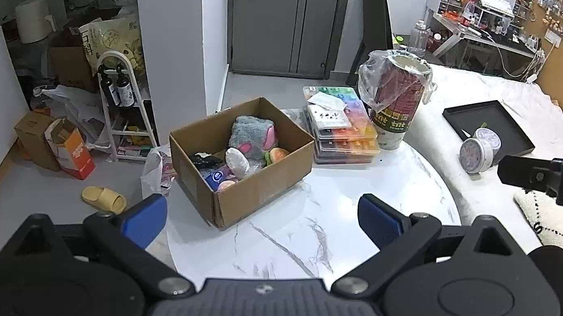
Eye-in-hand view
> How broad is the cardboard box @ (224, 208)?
I'd estimate 8.9 in.
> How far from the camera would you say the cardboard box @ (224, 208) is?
Roughly 17.1 in from the viewpoint.
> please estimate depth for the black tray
That's 47.1 in.
